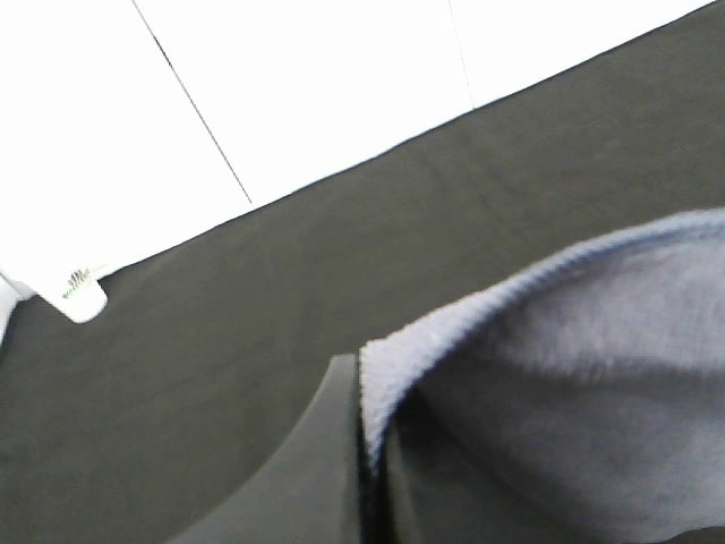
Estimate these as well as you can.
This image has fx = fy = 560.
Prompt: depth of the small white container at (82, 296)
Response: 750 millimeters, roughly.

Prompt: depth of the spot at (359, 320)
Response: 573 millimeters, roughly.

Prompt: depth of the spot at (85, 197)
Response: 732 millimeters, roughly.

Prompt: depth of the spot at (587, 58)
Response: 773 millimeters, roughly.

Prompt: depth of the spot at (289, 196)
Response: 799 millimeters, roughly.

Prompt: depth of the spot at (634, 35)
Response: 778 millimeters, roughly.

